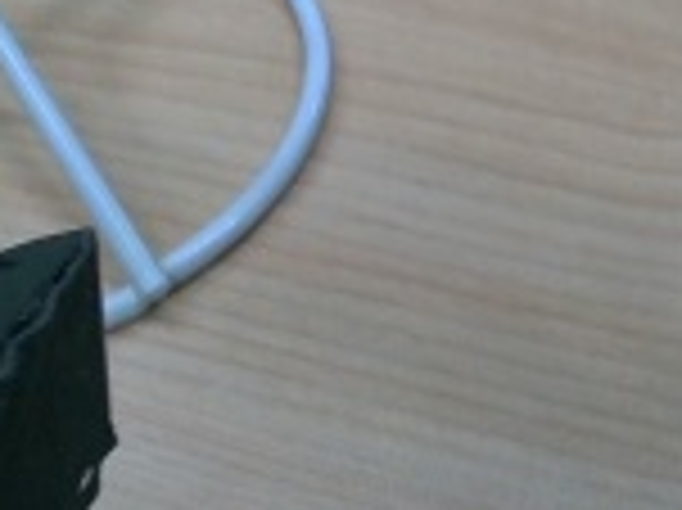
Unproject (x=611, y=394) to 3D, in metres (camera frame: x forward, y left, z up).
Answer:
(0.155, -0.043, -0.022)

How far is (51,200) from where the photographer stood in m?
0.186

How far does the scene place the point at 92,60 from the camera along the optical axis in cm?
21.0

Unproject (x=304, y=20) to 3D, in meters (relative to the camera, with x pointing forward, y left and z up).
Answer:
(0.207, 0.008, 0.050)

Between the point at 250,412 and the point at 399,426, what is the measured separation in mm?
24

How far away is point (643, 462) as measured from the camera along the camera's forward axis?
148 mm

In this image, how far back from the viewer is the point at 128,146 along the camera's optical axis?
19.4 cm

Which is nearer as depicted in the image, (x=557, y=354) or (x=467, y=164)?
(x=557, y=354)

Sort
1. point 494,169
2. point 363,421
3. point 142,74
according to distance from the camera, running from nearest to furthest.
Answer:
point 363,421
point 494,169
point 142,74

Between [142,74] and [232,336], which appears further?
[142,74]

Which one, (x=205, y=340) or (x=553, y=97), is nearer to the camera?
(x=205, y=340)

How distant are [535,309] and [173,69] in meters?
0.093

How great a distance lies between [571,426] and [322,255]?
0.171ft

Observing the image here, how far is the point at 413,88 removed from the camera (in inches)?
7.87

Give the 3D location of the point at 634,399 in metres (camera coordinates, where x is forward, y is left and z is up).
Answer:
(0.154, -0.046, -0.023)

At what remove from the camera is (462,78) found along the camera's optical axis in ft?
0.660

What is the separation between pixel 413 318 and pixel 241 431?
0.112 feet

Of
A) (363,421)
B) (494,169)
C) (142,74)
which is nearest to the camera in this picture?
(363,421)

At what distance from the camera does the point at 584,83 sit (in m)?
0.199

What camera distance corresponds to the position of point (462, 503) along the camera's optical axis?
0.145 metres

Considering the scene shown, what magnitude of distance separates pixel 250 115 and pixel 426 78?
0.037 m

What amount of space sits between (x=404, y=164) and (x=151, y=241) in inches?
1.94

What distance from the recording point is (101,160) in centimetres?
19.2
